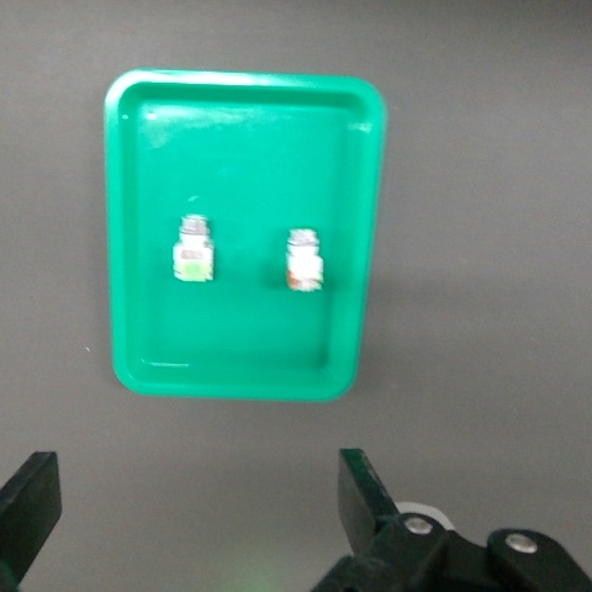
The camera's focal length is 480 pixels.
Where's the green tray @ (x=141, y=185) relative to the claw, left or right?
Left

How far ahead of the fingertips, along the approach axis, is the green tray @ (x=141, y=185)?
~34.3 cm

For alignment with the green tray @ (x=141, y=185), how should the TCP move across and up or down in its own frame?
Left by 8.3 cm and up by 15.2 cm

